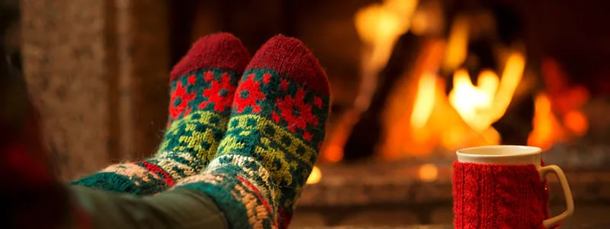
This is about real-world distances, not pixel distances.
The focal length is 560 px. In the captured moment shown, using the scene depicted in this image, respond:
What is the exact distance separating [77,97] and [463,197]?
882mm

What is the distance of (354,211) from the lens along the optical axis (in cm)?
117

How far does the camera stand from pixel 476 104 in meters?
1.36

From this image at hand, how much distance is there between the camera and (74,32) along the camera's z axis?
44.7 inches

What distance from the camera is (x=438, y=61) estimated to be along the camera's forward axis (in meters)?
1.35

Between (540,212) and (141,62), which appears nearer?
(540,212)

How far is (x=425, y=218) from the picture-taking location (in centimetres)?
115

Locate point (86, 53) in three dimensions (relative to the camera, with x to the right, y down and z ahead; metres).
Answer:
(-0.44, -0.12, 1.13)

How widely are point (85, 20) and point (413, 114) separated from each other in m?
0.78

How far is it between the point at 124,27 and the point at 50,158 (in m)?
0.88

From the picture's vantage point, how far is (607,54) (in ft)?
4.50

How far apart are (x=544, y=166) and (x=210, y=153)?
1.33ft

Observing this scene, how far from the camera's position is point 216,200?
1.55 feet

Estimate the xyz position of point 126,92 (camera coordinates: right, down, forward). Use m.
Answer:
(-0.36, -0.04, 1.14)

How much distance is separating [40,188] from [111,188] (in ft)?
0.78

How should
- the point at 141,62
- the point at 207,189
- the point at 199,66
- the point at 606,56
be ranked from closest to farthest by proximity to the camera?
the point at 207,189, the point at 199,66, the point at 141,62, the point at 606,56

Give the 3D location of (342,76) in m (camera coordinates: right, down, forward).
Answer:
(0.09, -0.09, 1.41)

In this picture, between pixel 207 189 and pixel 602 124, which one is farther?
pixel 602 124

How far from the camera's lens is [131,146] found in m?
1.14

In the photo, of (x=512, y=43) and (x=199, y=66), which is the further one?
(x=512, y=43)

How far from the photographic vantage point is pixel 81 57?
1.14 meters

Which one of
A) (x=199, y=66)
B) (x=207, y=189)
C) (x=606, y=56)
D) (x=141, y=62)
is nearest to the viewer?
(x=207, y=189)

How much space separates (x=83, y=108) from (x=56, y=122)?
0.25 feet
